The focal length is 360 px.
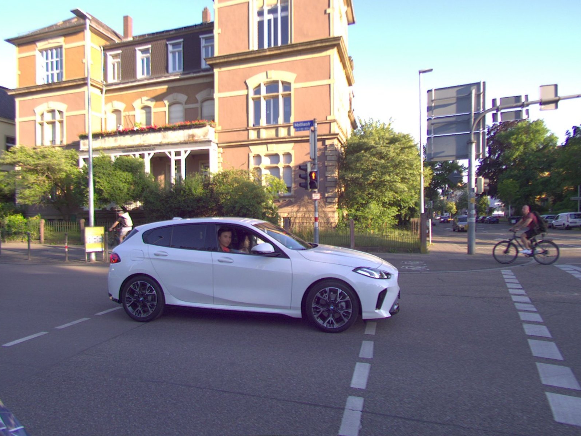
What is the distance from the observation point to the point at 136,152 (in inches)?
899

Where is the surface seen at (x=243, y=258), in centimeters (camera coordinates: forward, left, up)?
(473, 62, -52)

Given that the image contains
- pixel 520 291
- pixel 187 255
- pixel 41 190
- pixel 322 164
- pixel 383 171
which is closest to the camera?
pixel 187 255

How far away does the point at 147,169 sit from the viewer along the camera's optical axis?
22940 mm

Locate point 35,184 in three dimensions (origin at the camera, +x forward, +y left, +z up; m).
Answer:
(22.73, 16.51, 2.11)

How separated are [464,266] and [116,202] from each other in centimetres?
1654

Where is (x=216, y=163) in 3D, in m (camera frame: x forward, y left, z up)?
(21.88, 4.53, 3.21)

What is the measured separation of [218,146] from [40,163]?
33.5 feet

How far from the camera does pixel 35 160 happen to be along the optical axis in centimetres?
2091

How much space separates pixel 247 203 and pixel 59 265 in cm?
734

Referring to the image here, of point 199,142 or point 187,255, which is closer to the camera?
point 187,255

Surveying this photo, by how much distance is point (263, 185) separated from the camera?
1781 centimetres

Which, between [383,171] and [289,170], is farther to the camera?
[289,170]

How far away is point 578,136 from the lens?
3666cm

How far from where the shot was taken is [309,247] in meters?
5.07

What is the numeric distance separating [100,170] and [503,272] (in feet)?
61.3

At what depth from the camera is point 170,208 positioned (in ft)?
61.0

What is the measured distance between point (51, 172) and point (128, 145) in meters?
6.03

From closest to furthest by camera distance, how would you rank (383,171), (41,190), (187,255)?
(187,255) < (383,171) < (41,190)

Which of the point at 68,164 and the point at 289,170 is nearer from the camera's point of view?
the point at 289,170

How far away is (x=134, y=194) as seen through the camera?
64.5 feet

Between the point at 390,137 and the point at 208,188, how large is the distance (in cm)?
946

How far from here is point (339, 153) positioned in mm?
21452
